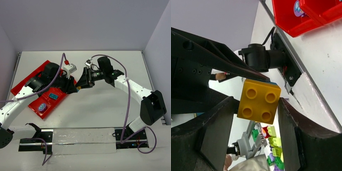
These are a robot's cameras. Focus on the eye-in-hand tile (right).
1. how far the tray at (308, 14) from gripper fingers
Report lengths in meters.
about 0.250 m
